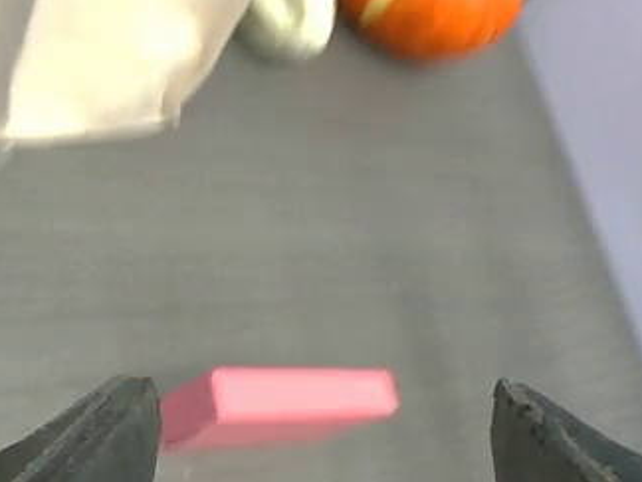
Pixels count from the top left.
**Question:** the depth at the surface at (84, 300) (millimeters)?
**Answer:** Around 446 mm

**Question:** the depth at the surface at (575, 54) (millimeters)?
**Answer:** Around 970 mm

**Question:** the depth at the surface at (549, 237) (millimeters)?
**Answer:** Around 803 mm

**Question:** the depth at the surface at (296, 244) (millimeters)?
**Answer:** Around 569 mm

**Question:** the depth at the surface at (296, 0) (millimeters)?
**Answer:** Around 597 mm

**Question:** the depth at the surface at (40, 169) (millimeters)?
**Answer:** Around 466 mm

